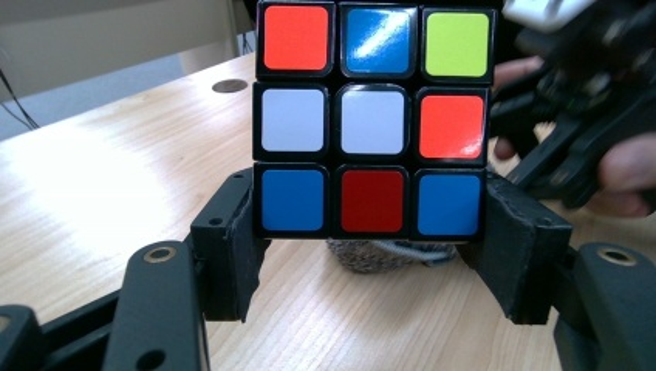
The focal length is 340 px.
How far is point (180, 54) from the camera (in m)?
1.997
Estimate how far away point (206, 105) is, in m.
0.417
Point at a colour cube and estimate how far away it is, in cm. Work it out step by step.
Location: (375, 71)
Endpoints: (255, 118), (487, 124)
Size in the image = √((487 − 255)² + (124 − 118)²) = 232 px
True size ≈ 5.9 cm
Distance = focal length × true size ÷ size in the image = 340 × 5.9 ÷ 232 = 8.6 cm
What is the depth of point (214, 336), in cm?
18.7
